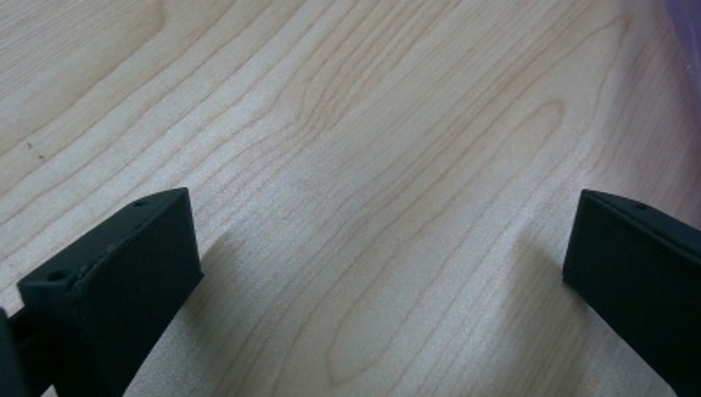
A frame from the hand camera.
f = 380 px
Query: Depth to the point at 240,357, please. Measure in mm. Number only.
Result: 87
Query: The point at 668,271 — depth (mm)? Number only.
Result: 63
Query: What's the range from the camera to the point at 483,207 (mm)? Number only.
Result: 102
